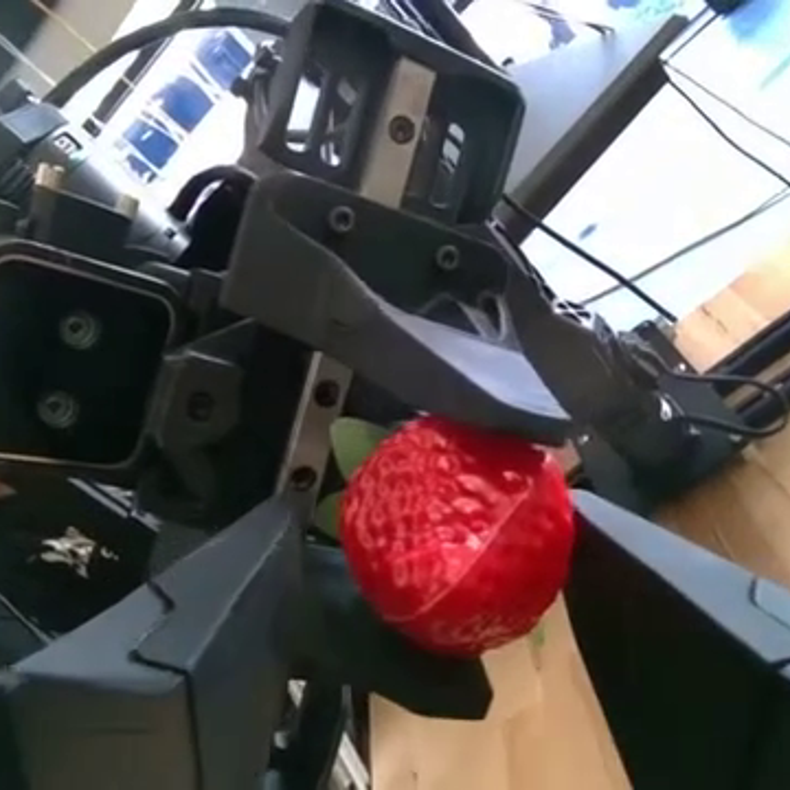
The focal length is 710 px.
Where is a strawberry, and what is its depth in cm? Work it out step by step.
Location: (457, 505)
Edge pixels: (341, 508), (568, 570)
Size in pixels = √((568 - 341)² + (570 - 508)²) = 235 px
True size ≈ 3.1 cm
Depth = focal length · true size / size in pixels = 710 · 3.1 / 235 = 9.4 cm
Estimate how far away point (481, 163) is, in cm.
17.5
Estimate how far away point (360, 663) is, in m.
0.111
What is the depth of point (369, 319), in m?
0.118
